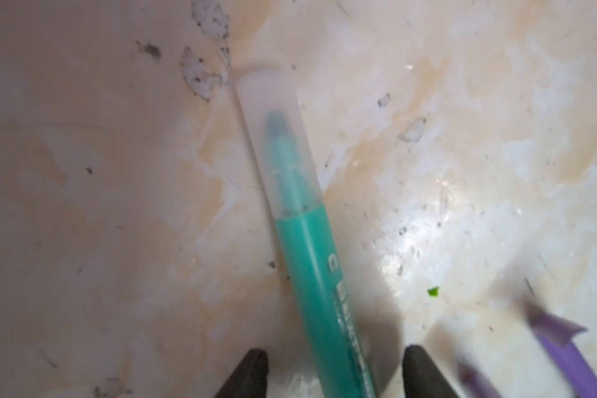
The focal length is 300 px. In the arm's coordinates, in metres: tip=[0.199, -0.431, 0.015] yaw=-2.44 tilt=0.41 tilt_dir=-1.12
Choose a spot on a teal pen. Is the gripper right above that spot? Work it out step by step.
Teal pen: pixel (318, 281)
Spot straight below the gripper: (333, 364)
Offset right in the image ≈ -0.005 m
Offset up in the image ≈ 0.028 m
Image right, in the arm's axes = (cos(yaw), sin(yaw)) = (cos(-2.44), sin(-2.44)) = (-0.764, -0.645)
Image up, in the arm's axes = (-sin(yaw), cos(yaw)) = (0.645, -0.764)
Move = offset right × image right + offset up × image up = -0.005 × (-0.764, -0.645) + 0.028 × (0.645, -0.764) = (0.022, -0.018) m
Goal = tip + move = (0.199, -0.431) + (0.022, -0.018) = (0.221, -0.449) m
Distance to move = √(0.022² + (-0.018)²) = 0.028 m
Lined up (within 0.02 m)? 0.028 ≥ 0.02, so no
